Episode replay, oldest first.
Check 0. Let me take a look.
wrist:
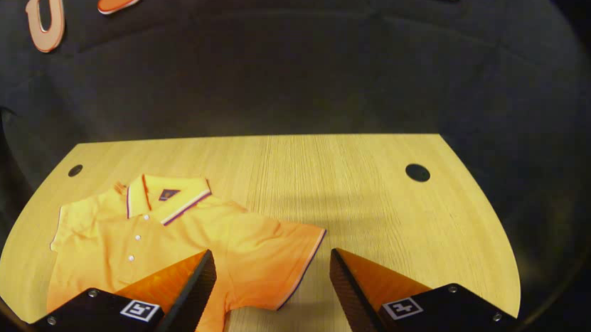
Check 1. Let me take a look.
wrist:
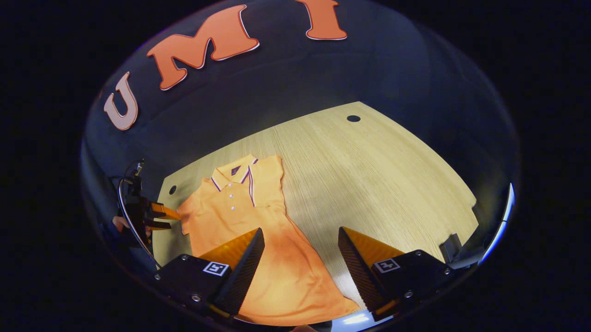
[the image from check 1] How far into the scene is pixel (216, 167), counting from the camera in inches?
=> 19.8
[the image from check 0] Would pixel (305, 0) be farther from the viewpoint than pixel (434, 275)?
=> Yep.
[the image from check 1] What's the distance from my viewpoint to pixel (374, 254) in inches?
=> 3.2
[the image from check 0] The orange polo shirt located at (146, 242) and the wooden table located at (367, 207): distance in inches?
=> 13.3
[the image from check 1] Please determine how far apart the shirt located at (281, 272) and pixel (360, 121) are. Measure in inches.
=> 22.2
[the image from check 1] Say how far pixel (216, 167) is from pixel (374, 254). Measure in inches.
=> 22.2
